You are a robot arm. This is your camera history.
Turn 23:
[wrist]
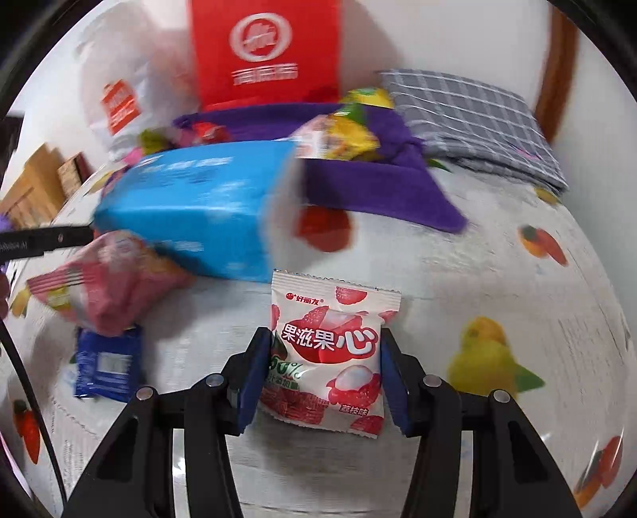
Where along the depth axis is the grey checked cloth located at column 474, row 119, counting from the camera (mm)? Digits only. 291
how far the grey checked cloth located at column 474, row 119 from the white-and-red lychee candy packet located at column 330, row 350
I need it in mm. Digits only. 421
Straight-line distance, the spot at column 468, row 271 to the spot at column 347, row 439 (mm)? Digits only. 139
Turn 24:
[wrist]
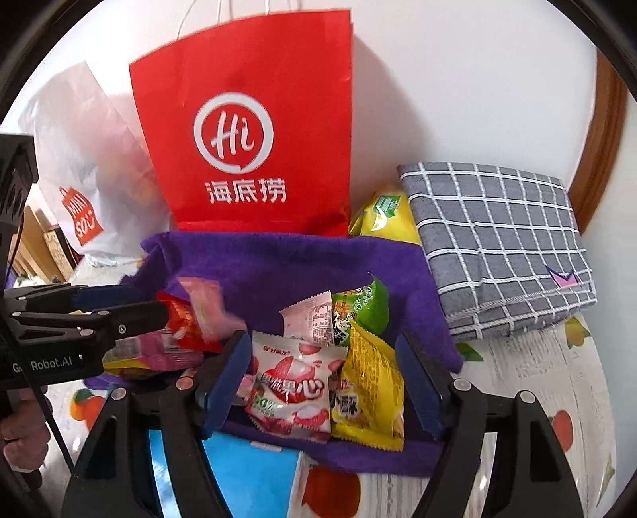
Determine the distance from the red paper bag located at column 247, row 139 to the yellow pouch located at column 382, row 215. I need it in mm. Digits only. 173
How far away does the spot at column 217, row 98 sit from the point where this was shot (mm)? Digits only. 167
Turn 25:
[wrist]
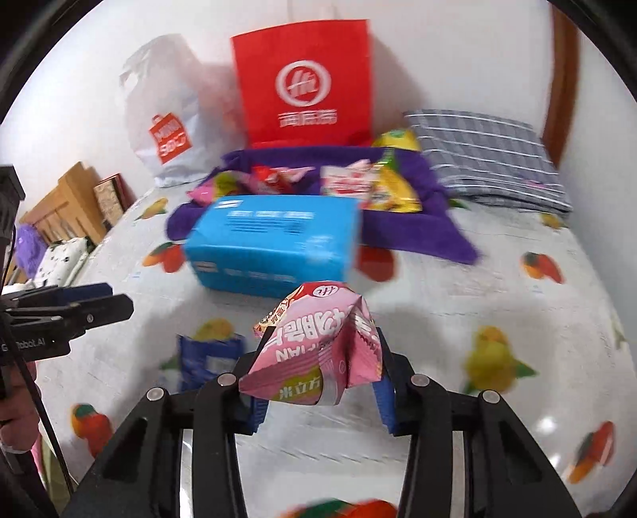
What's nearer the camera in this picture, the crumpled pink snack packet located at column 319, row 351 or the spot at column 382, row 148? crumpled pink snack packet located at column 319, row 351
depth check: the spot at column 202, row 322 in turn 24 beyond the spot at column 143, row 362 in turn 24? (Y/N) Y.
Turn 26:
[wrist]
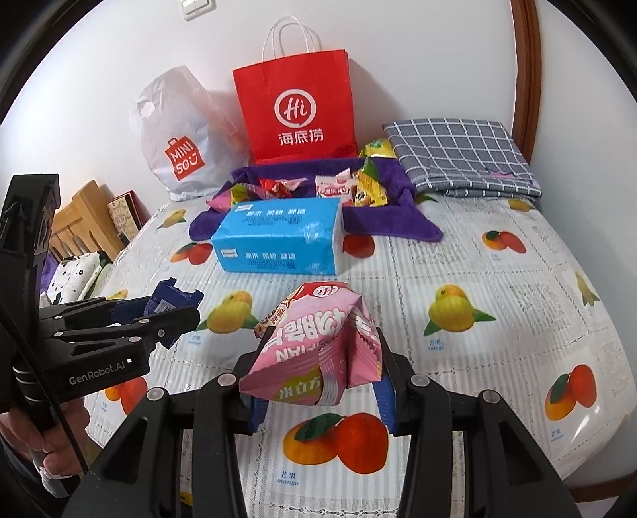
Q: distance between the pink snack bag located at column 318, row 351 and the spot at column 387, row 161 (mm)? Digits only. 466
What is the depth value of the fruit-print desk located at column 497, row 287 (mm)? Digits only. 244
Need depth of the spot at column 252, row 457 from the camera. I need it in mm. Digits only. 153
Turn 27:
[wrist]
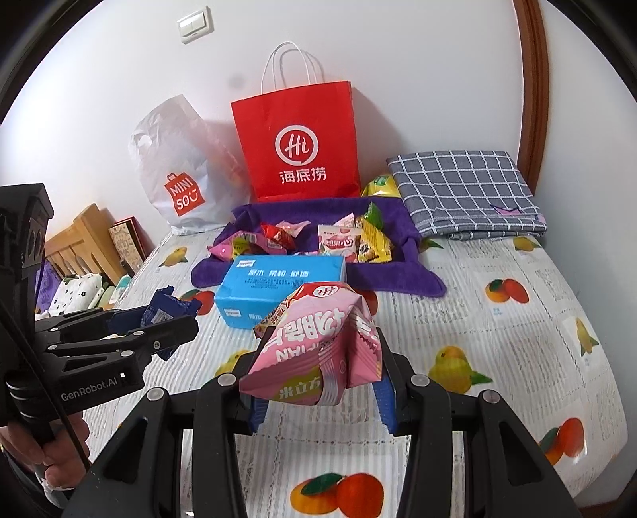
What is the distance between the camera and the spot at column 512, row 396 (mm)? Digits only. 183
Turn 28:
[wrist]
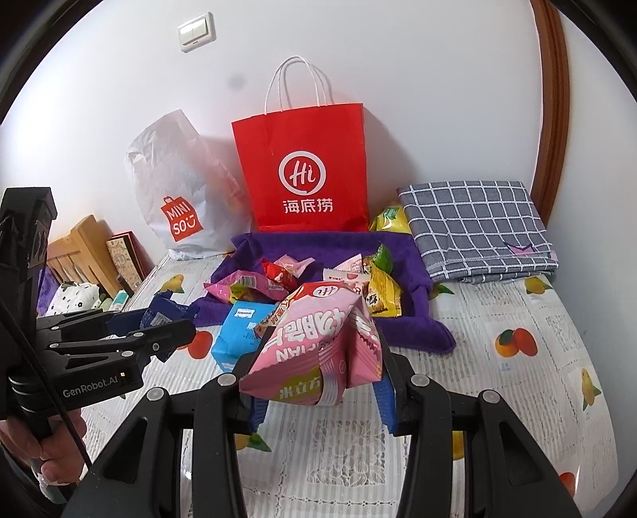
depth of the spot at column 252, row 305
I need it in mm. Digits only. 306
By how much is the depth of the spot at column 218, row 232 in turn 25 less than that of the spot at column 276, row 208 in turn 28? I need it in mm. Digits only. 258
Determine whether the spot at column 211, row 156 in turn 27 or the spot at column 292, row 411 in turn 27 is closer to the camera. spot at column 292, row 411 in turn 27
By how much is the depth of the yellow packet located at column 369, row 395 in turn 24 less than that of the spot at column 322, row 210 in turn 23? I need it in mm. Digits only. 56
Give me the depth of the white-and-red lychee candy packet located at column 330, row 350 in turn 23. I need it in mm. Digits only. 103
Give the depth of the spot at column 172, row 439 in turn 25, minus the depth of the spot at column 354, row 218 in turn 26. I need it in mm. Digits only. -276
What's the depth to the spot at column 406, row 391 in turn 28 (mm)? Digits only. 74
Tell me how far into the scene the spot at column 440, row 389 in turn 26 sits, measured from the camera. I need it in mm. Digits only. 70
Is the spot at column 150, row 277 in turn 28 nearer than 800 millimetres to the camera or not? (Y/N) Y.
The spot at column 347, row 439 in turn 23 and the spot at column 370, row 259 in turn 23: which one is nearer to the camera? spot at column 347, row 439 in turn 23
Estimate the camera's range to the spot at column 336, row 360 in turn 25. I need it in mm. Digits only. 90
